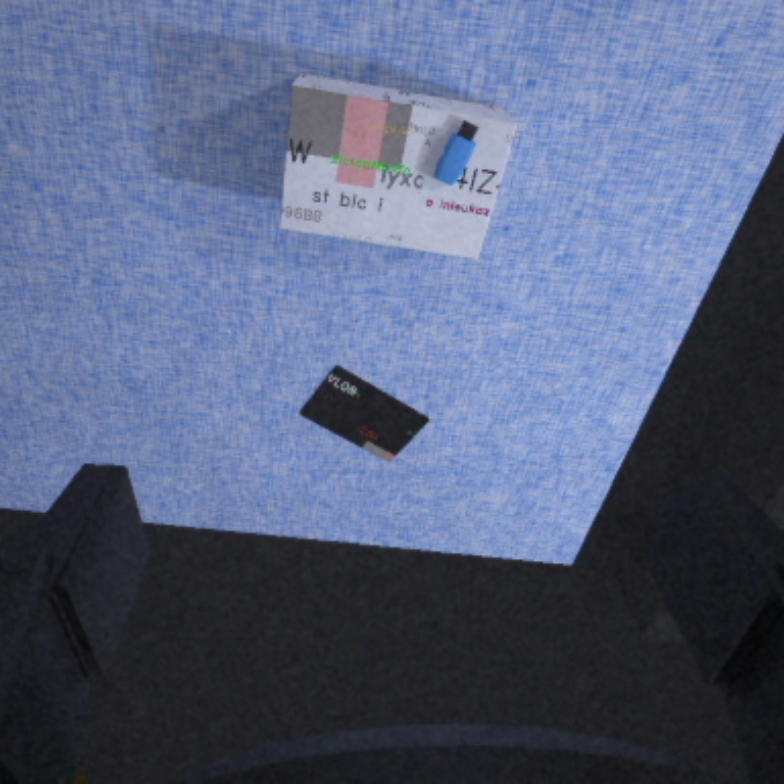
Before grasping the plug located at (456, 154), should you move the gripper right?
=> yep
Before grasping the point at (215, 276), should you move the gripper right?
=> nope
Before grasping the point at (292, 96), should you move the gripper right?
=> nope
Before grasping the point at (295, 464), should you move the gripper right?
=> nope
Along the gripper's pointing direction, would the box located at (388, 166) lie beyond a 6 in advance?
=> yep
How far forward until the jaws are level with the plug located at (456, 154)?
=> Roughly 8.9 in ahead of the tips.
